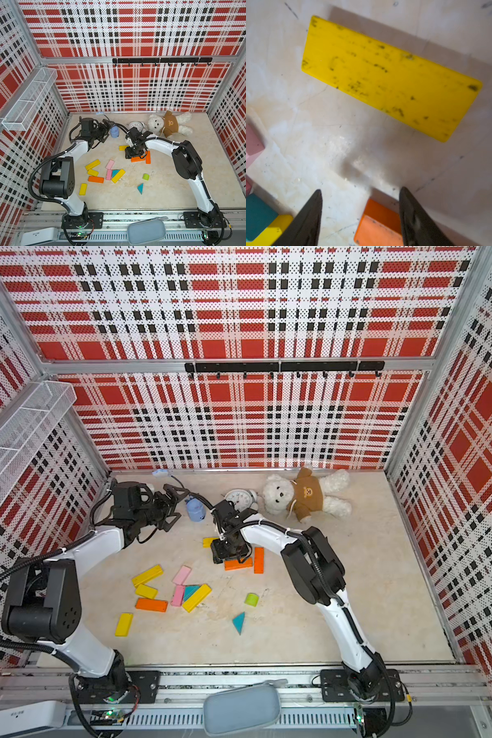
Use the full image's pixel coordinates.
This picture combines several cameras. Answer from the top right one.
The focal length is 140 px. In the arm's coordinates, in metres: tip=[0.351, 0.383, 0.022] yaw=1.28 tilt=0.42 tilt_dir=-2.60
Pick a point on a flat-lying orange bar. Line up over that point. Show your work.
Flat-lying orange bar: at (378, 223)
Spot straight below the gripper: (361, 188)
Gap right in the image ≈ 0.015 m
Gap up in the image ≈ -0.013 m
Image right, in the arm's axes = (cos(yaw), sin(yaw)) = (cos(1.28), sin(1.28)) = (0.287, 0.958)
Image up, in the arm's axes = (-sin(yaw), cos(yaw)) = (-0.958, 0.287)
Move = gap right × image right + gap up × image up = 0.015 × (0.287, 0.958) + (-0.013) × (-0.958, 0.287) = (0.017, 0.011) m
New position = tip + move = (0.351, 0.383) + (0.017, 0.011) = (0.368, 0.394) m
Distance to move = √(0.017² + 0.011²) = 0.02025 m
Already lined up (within 0.02 m)? 0.02025 ≥ 0.02, so no
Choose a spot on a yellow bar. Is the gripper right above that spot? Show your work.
Yellow bar: at (391, 78)
Spot straight below the gripper: (361, 188)
Gap right in the image ≈ 0.019 m
Gap up in the image ≈ 0.075 m
Image right, in the arm's axes = (cos(yaw), sin(yaw)) = (cos(1.28), sin(1.28)) = (0.287, 0.958)
Image up, in the arm's axes = (-sin(yaw), cos(yaw)) = (-0.958, 0.287)
Move = gap right × image right + gap up × image up = 0.019 × (0.287, 0.958) + 0.075 × (-0.958, 0.287) = (-0.066, 0.040) m
New position = tip + move = (0.351, 0.383) + (-0.066, 0.040) = (0.285, 0.423) m
Distance to move = √((-0.066)² + 0.040²) = 0.077 m
Lined up (within 0.02 m)? 0.077 ≥ 0.02, so no
